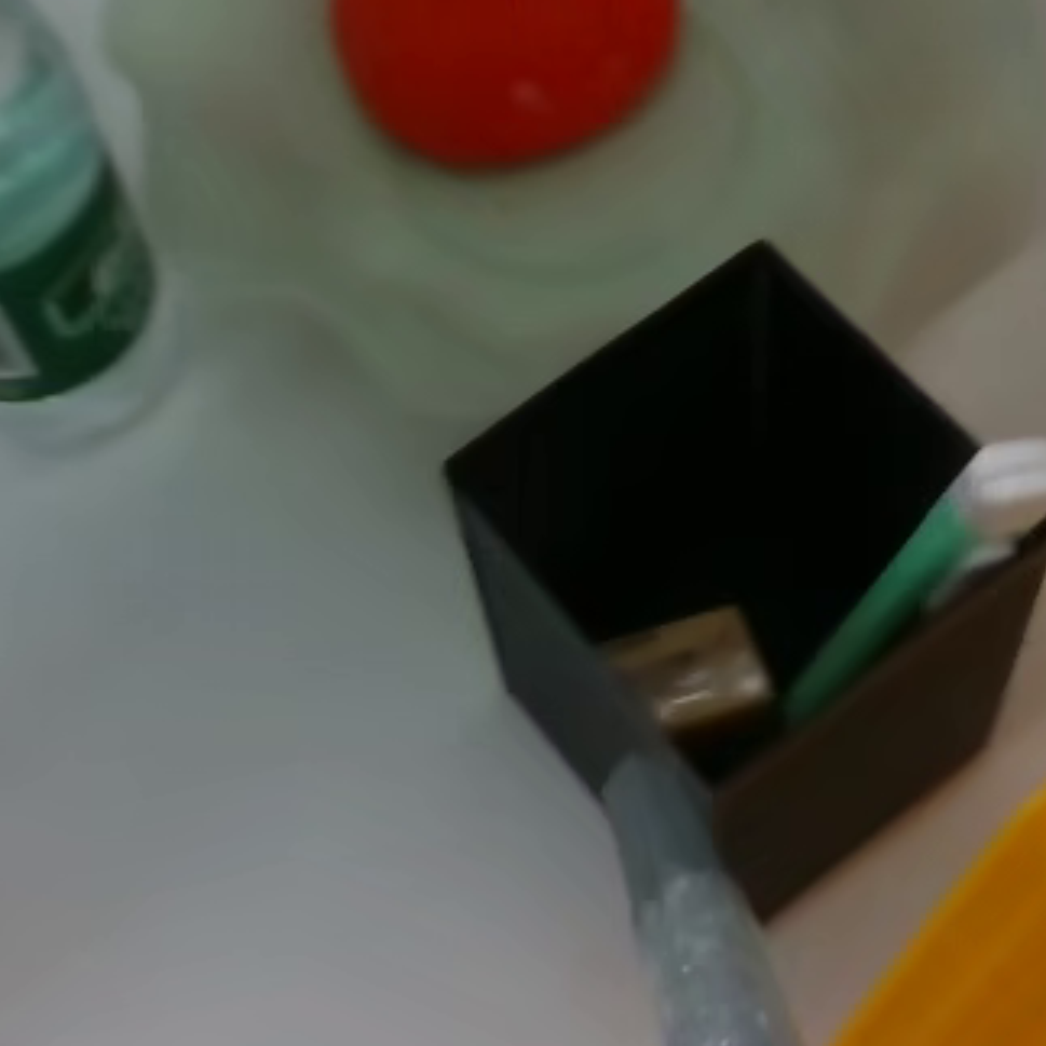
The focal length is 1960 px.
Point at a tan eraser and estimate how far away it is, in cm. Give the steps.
Location: (691, 675)
Endpoints: (673, 624), (710, 731)
Apparent size = sqrt((710 - 673)^2 + (731 - 624)^2) = 113 px
True size: about 2.3 cm
Depth = focal length * true size / apparent size = 1960 * 2.3 / 113 = 39.9 cm
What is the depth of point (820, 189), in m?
0.476
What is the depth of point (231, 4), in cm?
50.0
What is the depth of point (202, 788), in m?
0.428
